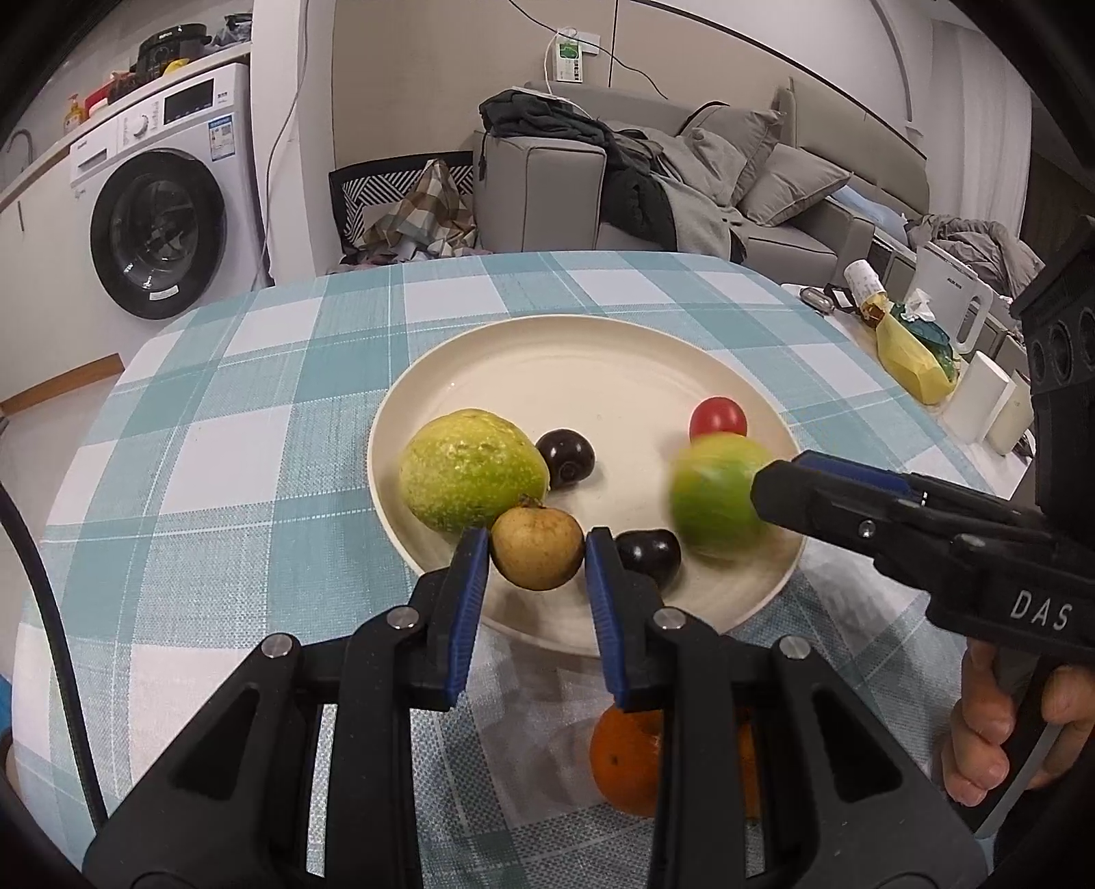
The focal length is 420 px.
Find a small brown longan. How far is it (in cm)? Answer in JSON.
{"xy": [537, 550], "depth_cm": 11.3}
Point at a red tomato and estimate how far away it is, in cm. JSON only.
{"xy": [717, 417], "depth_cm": 18.3}
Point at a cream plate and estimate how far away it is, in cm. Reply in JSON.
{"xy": [547, 370], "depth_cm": 24.0}
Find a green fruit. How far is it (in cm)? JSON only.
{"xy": [471, 468], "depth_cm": 13.1}
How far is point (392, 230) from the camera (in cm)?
128.4
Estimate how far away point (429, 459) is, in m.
0.133
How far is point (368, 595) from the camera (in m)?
0.141
